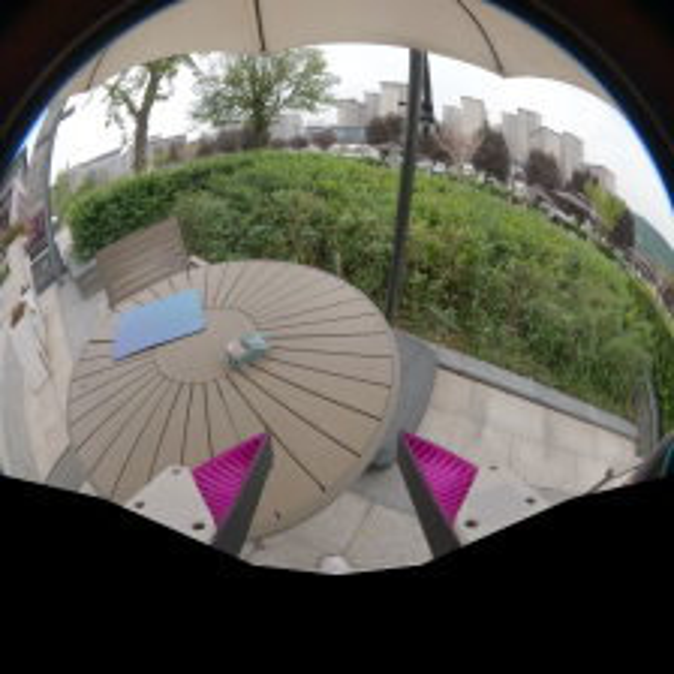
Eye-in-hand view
Q: What is the distance between the camera and the hedge near (362, 212)? Answer in a sentence.
A: Along the camera's viewing axis, the hedge near (362, 212) is 168 cm out.
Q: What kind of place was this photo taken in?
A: It was taken on an outdoor paved patio beside greenery, with tall buildings in the distance.
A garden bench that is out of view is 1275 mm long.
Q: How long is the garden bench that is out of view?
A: The garden bench is 1275 mm long.
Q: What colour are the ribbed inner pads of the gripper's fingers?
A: Magenta
Q: What's the distance to the spot at pixel (455, 329) from the camera position? Answer in a sentence.
A: In camera coordinates, the spot at pixel (455, 329) has a depth of 167 cm.
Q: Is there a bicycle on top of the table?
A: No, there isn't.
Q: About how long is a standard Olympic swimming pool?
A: 50 metres
